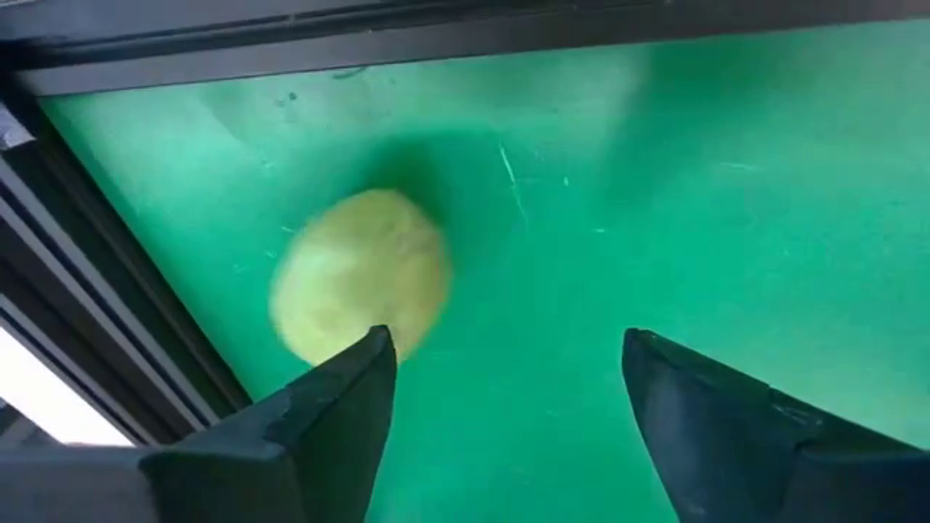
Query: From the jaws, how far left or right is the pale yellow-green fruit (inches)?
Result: left 1.5 in
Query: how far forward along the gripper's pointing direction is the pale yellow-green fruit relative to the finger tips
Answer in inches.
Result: 0.8 in
